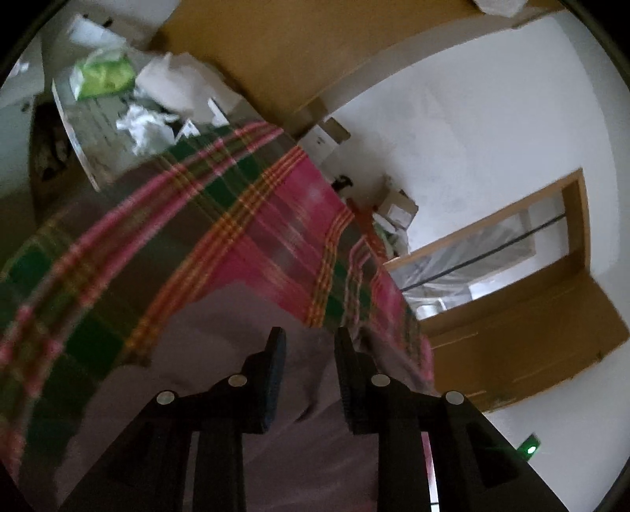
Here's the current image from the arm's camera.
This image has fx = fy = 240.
Of pixel [206, 208] and pixel [432, 227], nearest the camera position is pixel [206, 208].
The distance from the camera to pixel [358, 96] is 1005 millimetres.
Comparing pixel [388, 236] and pixel [270, 292], the smaller distance from the camera belongs to pixel [270, 292].
As for pixel [301, 145] and pixel [341, 170], the farther away is pixel [341, 170].
